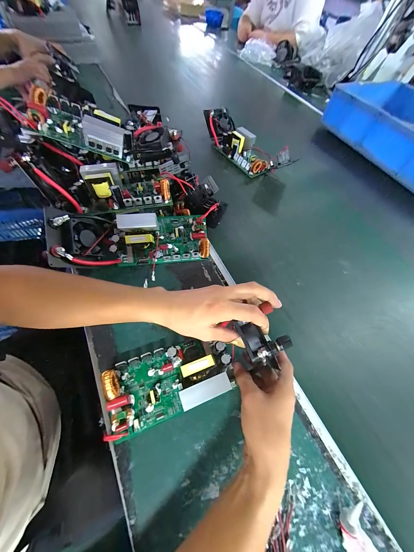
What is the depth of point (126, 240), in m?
0.346
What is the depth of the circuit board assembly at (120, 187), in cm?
43.0
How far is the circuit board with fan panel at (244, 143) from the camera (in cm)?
63.4
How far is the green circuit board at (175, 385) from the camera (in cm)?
29.8
